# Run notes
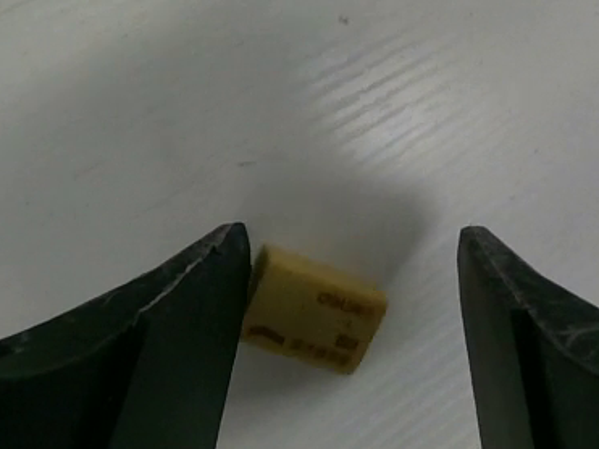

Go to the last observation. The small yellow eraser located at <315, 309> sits 15 cm from the camera.
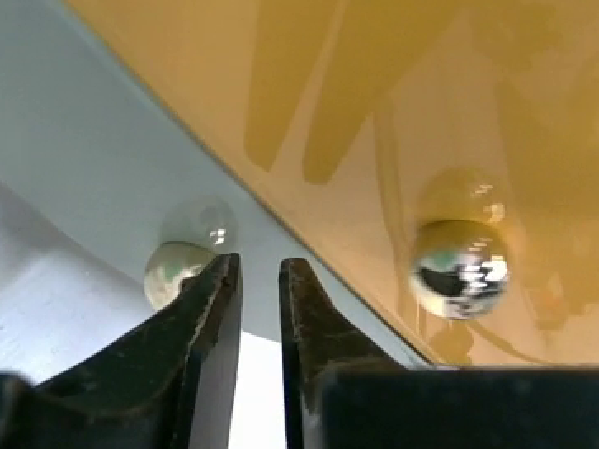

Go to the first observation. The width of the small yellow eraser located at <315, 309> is 3 cm.
